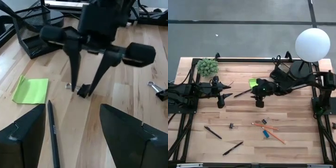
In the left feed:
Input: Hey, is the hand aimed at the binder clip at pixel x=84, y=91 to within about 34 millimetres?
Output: No
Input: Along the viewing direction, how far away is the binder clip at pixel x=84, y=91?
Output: The camera is 337 millimetres from the binder clip at pixel x=84, y=91.
